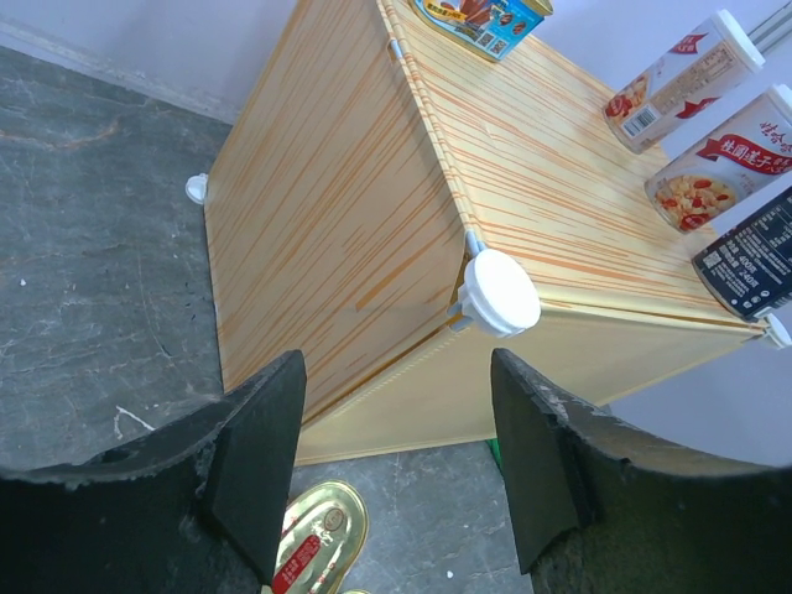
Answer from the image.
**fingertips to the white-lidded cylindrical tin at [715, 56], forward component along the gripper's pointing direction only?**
around 34.3 cm

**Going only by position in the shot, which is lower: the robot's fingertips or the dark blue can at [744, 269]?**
the robot's fingertips

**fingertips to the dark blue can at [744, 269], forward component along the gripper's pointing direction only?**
around 17.6 cm

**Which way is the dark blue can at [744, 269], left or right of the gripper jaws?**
right

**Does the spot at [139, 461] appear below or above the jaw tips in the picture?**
below

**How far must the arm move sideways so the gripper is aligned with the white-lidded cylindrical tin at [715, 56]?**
27.7 cm right

